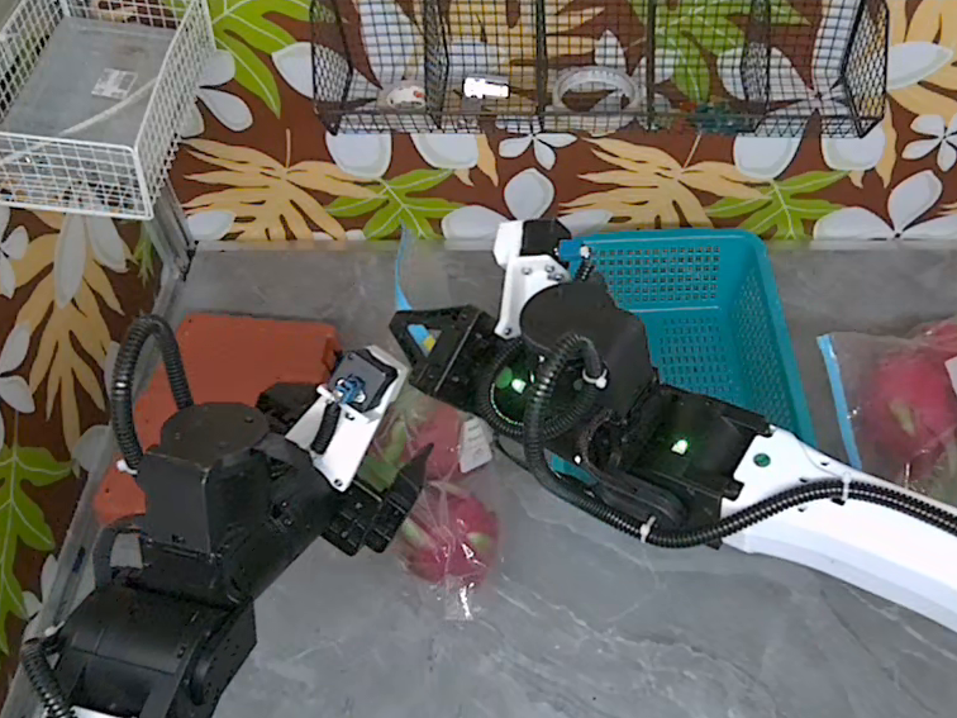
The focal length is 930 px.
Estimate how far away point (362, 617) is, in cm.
92.1
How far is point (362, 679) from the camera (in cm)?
87.7
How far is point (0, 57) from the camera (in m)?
0.826
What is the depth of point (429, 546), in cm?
79.1
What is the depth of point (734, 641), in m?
0.902
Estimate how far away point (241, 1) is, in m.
0.989
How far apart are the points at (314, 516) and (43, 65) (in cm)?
58.9
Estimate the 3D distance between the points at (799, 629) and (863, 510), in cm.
45.3
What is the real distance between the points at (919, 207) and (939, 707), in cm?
63.7
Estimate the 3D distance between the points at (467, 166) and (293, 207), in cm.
24.4
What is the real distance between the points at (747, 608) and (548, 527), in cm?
21.8
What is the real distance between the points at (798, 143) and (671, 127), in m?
0.251
